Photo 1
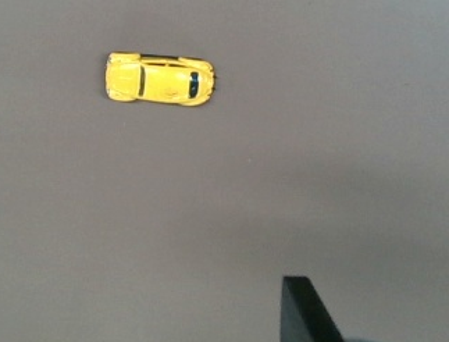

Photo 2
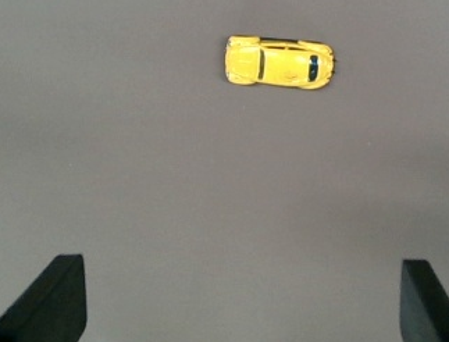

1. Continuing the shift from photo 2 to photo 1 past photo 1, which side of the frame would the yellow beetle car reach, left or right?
Left.
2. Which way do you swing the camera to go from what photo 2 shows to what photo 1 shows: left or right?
Right.
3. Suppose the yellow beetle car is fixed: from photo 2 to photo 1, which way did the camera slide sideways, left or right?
Right.
